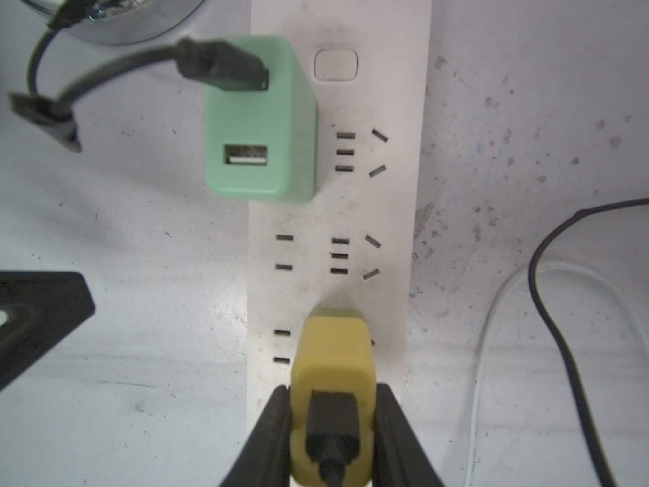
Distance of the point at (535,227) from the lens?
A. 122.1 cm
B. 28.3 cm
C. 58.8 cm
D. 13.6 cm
D.
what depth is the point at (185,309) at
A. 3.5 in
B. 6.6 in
B.
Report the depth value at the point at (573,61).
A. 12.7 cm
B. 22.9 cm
A.
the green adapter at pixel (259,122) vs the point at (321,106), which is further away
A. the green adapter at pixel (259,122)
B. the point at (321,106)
B.
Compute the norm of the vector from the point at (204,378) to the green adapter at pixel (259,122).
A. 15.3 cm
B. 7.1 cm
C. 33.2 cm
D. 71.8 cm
A.
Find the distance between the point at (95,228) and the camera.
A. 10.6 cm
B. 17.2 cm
B.
